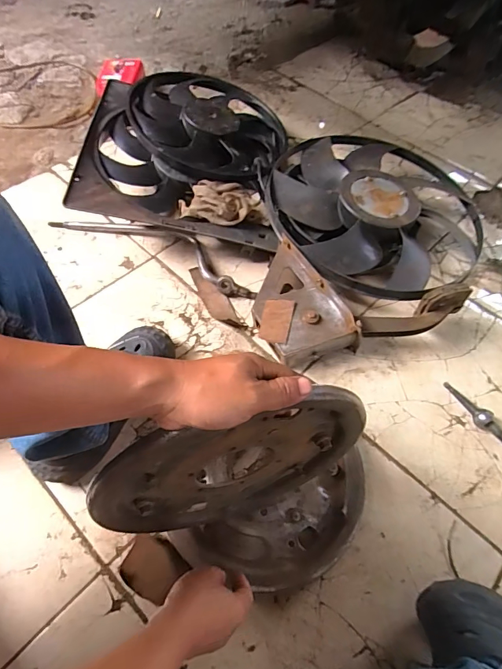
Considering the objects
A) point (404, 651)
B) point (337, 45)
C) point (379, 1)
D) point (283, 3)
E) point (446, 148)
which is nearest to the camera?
point (404, 651)

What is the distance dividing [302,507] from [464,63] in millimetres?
1286

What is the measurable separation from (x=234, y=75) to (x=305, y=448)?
1.132m

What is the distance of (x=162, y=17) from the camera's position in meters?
1.273

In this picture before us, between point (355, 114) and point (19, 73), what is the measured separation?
0.947m

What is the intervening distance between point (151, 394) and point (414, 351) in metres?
0.577

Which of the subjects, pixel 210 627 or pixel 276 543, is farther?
pixel 276 543

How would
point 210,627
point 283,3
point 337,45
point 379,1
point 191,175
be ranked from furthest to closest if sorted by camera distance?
1. point 283,3
2. point 337,45
3. point 191,175
4. point 379,1
5. point 210,627

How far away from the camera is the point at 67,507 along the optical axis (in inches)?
22.14

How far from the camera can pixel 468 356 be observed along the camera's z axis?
711mm

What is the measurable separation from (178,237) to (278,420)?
1.846 ft

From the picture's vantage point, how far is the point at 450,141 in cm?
101.2

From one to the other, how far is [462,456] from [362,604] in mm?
269

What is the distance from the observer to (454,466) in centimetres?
61.2

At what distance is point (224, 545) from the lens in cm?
53.7

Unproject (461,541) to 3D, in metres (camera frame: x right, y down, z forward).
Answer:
(0.299, 0.294, 0.559)

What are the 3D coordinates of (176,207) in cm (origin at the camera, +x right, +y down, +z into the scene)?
(-15.8, -27.0, 83.4)

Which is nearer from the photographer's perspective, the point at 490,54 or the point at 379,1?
the point at 379,1

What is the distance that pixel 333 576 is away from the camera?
21.11 inches

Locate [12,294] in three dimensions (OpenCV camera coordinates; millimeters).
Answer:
(-191, -32, 314)

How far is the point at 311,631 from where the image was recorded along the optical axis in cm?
50.5

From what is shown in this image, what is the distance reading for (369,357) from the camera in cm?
71.2
